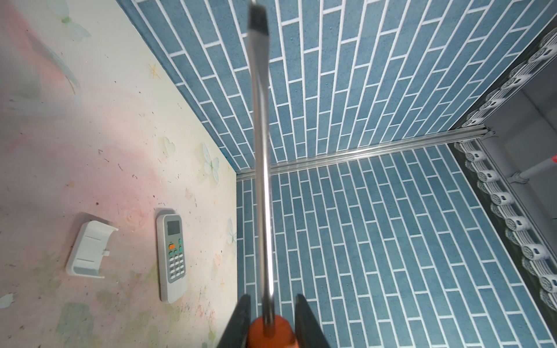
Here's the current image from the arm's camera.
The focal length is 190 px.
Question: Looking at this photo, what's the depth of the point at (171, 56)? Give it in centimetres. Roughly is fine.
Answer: 43

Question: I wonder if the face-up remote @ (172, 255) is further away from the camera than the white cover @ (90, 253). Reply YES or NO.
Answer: YES.

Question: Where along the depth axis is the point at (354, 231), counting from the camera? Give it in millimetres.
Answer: 690

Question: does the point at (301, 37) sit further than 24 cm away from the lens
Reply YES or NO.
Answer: YES.

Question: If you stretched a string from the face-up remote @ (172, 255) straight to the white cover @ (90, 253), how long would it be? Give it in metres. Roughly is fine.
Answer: 0.13

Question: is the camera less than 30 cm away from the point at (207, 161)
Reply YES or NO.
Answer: NO.

